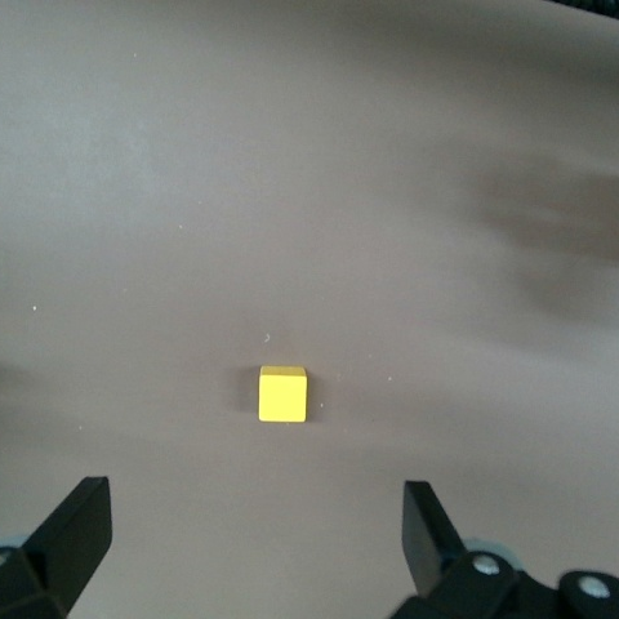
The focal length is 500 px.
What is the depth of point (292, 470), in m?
0.588
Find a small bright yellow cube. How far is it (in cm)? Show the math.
Position in the image: (281, 383)
Edges: (282, 366), (282, 421)
Size in pixels = 421 - 366 = 55 px
Real size ≈ 5.8 cm
Distance from the camera = focal length × real size / size in pixels = 500 × 5.8 / 55 = 52.7 cm
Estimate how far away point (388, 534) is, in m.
0.596
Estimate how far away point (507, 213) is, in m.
0.556
